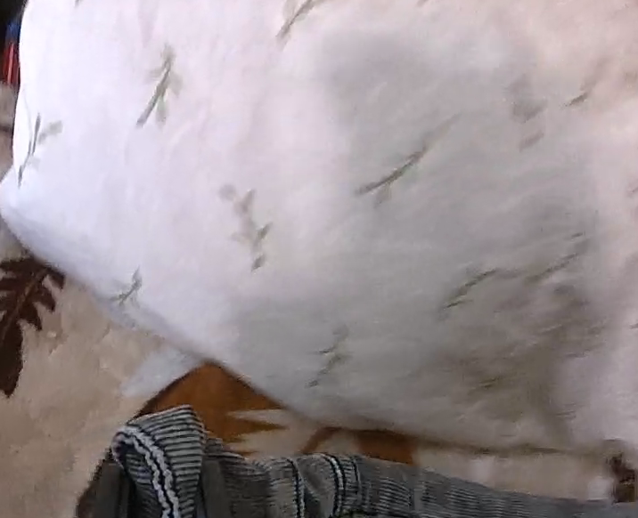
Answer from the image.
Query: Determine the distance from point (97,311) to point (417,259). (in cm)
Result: 12.9 cm
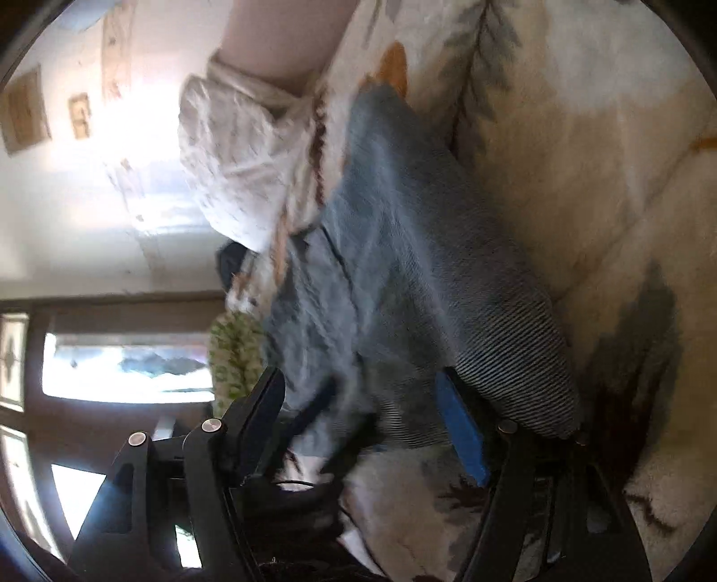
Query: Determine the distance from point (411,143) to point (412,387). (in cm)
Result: 12.0 cm
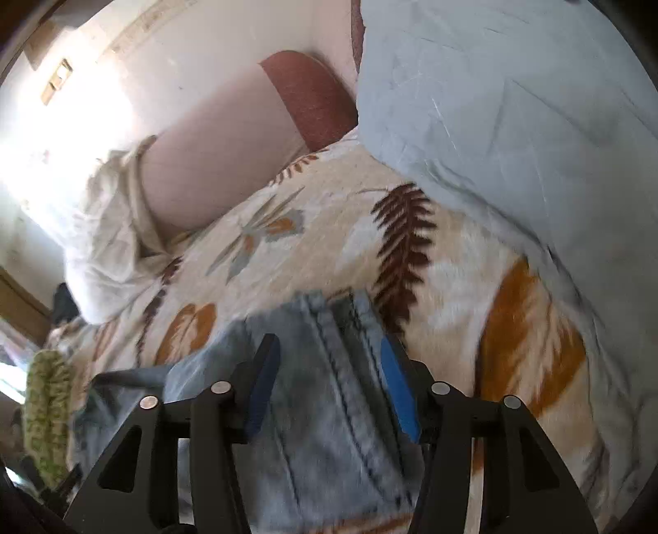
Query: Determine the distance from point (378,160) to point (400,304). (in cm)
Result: 21.3 cm
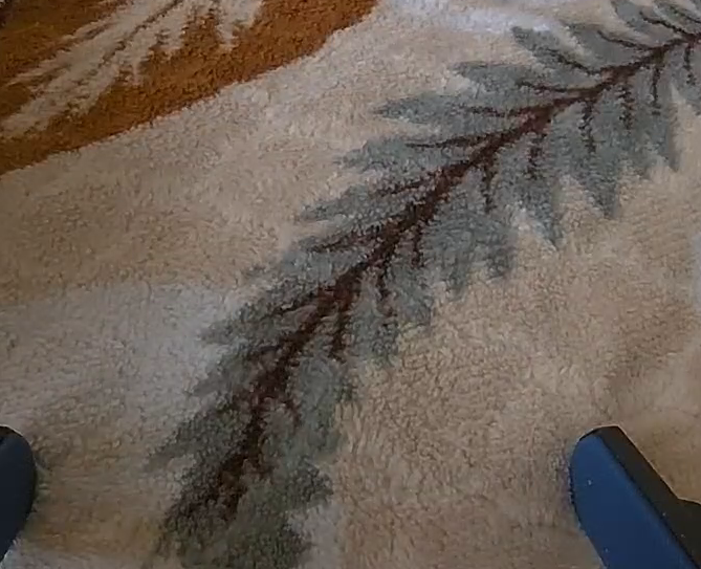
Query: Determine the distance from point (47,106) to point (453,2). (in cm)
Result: 11.7 cm
